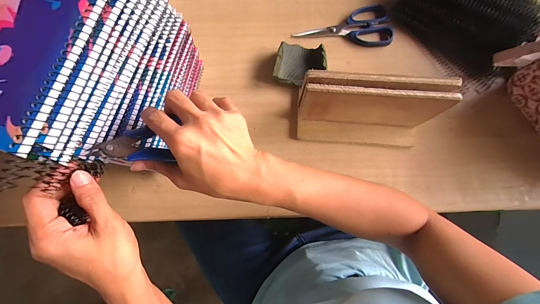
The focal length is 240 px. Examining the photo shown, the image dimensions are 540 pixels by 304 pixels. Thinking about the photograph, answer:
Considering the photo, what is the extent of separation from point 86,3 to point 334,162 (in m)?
0.348

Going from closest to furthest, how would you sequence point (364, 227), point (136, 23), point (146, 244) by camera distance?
point (136, 23), point (364, 227), point (146, 244)

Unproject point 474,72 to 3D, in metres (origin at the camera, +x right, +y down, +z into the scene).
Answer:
(0.375, -0.146, 0.437)

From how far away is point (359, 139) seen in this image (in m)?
0.388

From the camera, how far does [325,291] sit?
331 mm

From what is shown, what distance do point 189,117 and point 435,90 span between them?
0.308 metres

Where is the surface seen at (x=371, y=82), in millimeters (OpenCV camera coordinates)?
(130, -89, 306)

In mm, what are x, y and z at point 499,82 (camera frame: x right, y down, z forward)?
(389, -117, 404)

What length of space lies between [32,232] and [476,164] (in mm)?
573

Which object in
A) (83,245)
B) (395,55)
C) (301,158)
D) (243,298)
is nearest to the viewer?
(83,245)

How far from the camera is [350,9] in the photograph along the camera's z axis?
44.9 centimetres

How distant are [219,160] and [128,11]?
159mm

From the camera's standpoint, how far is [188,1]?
1.545 ft

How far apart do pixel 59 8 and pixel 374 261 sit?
51.5cm

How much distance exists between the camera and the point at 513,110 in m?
0.426

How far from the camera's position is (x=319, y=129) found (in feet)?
1.283

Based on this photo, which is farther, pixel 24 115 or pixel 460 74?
pixel 460 74

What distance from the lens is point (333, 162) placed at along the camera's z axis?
39.1 cm

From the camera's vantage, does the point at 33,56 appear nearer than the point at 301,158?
Yes

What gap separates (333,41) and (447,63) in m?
0.199

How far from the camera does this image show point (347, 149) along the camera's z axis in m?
0.390

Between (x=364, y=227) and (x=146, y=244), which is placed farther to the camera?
(x=146, y=244)

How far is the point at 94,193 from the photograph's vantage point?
0.705ft
